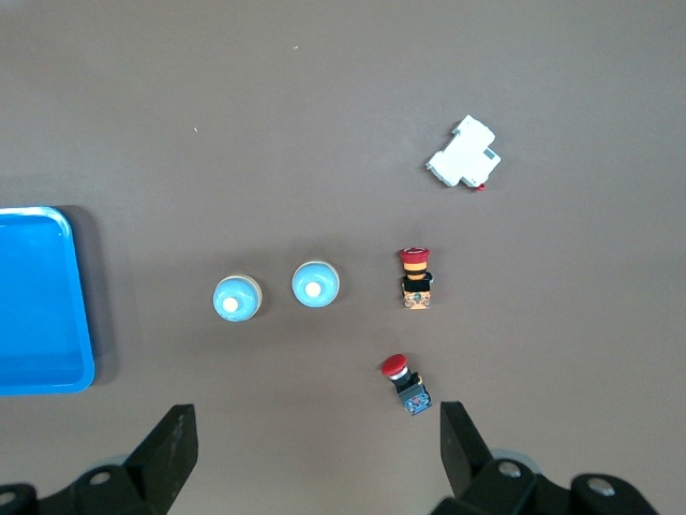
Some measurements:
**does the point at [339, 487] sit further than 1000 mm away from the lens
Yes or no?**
No.

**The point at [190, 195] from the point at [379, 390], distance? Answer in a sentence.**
I'd say 375 mm.

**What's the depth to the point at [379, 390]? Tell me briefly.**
About 587 mm from the camera.

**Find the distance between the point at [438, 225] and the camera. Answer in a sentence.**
That's 547 mm.

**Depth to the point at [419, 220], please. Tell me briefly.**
547 mm from the camera.

